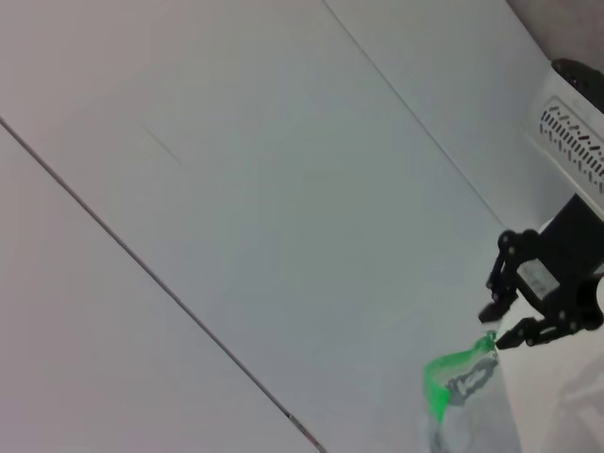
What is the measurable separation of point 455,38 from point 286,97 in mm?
345

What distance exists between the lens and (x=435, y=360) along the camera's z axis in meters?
0.591

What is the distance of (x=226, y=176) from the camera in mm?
500

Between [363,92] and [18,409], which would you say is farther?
[363,92]

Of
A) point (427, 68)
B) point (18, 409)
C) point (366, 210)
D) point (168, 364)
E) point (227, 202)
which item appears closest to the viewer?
point (18, 409)

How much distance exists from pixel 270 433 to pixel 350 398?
0.090 metres

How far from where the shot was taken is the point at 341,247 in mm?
557

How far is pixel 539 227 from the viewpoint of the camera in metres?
0.790

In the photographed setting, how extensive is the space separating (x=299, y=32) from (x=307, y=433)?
40.0 centimetres

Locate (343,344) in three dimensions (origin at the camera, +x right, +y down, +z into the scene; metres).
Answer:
(0.043, 0.106, 0.524)

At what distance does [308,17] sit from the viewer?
62.5 centimetres

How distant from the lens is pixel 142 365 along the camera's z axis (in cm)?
41.1

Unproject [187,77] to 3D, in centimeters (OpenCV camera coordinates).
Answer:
(-9.5, -13.3, 50.6)

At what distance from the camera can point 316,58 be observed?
616 millimetres

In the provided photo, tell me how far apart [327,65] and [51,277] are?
0.371m

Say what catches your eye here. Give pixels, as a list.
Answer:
- green zipper (443, 387)

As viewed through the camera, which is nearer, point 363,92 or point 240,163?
point 240,163

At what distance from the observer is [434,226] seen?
0.656 meters
